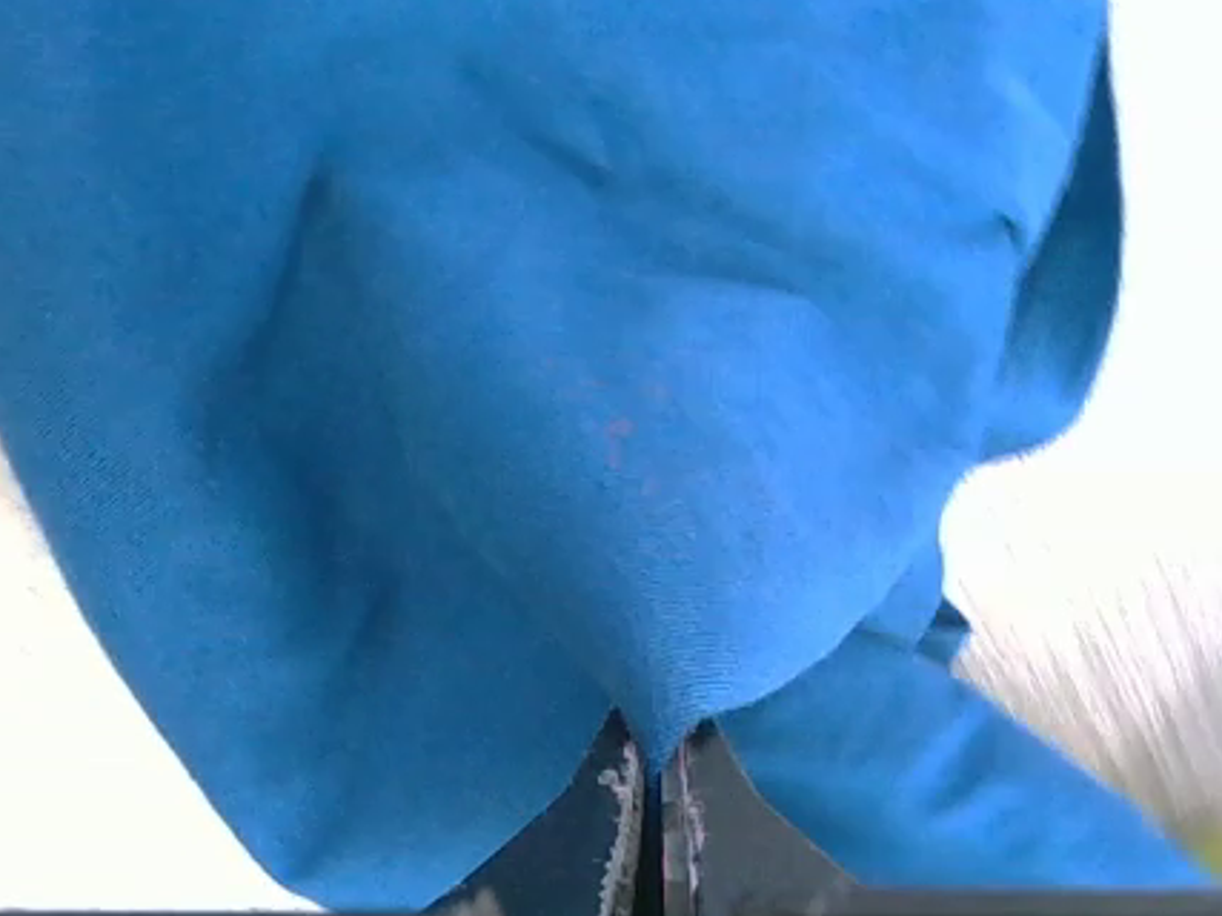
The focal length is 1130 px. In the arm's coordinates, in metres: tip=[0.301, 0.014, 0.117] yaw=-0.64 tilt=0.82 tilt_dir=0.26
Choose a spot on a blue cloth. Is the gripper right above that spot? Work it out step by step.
Blue cloth: at (496, 316)
Spot straight below the gripper: (437, 602)
Offset right in the picture ~ 0.009 m
Offset up in the picture ~ 0.052 m
Picture right, in the arm's axes = (cos(yaw), sin(yaw)) = (cos(-0.64), sin(-0.64)) = (0.802, -0.597)
Picture up, in the arm's axes = (-sin(yaw), cos(yaw)) = (0.597, 0.802)
Move = offset right * picture right + offset up * picture up = 0.009 * (0.802, -0.597) + 0.052 * (0.597, 0.802) = (0.038, 0.036) m
Target = tip + move = (0.301, 0.014) + (0.038, 0.036) = (0.339, 0.050) m
Distance to move = sqrt(0.038**2 + 0.036**2) = 0.052 m
Lined up (within 0.02 m)? 0.052 >= 0.02, so no
